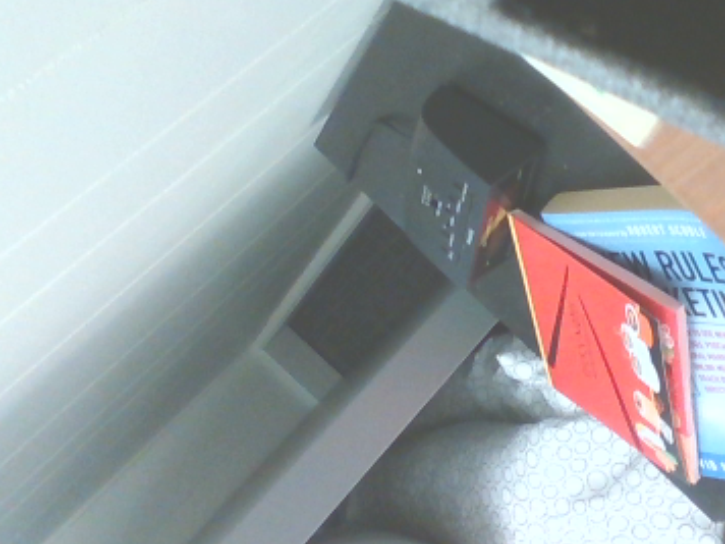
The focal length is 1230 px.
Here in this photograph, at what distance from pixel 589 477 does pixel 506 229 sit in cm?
27.6

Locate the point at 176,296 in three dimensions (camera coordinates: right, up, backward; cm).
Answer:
(-15.1, -1.9, -102.2)

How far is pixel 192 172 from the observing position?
27.73 inches

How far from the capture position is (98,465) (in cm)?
160.6

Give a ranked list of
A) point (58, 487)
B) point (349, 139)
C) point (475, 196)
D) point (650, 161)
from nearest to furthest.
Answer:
point (650, 161) → point (475, 196) → point (349, 139) → point (58, 487)

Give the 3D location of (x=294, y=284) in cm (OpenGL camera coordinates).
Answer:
(-10.1, -1.8, -185.4)

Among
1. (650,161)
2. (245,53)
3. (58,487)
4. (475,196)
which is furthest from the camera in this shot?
(58,487)

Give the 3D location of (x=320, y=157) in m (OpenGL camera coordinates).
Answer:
(-0.037, 0.100, -1.081)

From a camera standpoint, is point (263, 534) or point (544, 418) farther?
point (544, 418)

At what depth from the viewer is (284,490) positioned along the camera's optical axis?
821 mm

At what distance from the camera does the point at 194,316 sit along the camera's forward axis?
1206mm

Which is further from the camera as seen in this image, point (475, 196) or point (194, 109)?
point (475, 196)

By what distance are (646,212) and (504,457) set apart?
0.397m

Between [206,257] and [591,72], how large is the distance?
0.872 meters

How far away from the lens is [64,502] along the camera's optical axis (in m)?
1.615

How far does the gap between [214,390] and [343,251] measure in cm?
37.5

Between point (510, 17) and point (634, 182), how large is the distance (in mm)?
585

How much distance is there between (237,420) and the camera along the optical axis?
2.055m

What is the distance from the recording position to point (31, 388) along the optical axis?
83.4 cm

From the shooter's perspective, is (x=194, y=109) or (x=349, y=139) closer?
(x=194, y=109)

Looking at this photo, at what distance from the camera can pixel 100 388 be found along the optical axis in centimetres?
107.9

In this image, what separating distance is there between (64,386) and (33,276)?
1.105ft

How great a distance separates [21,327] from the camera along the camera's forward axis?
2.198 ft
